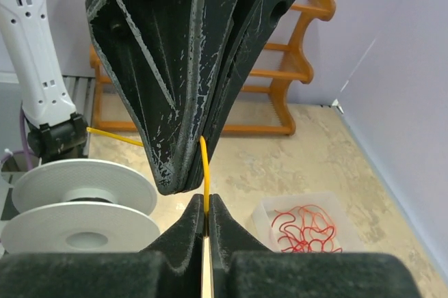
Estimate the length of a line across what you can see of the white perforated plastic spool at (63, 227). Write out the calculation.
Real size ≈ 17.8 cm
Edge pixels: (4, 228), (156, 226)
Size in the image = √((156 − 4)² + (228 − 226)²) = 152 px
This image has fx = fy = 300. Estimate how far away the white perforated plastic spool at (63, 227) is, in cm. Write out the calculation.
Depth = focal length × real size / size in the image = 300 × 17.8 / 152 = 35.1 cm
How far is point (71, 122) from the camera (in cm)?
47.7
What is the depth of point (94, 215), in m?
0.349
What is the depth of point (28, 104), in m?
0.429
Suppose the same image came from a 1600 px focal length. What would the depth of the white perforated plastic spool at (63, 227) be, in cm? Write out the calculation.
Depth = focal length × real size / size in the image = 1600 × 17.8 / 152 = 187.4 cm
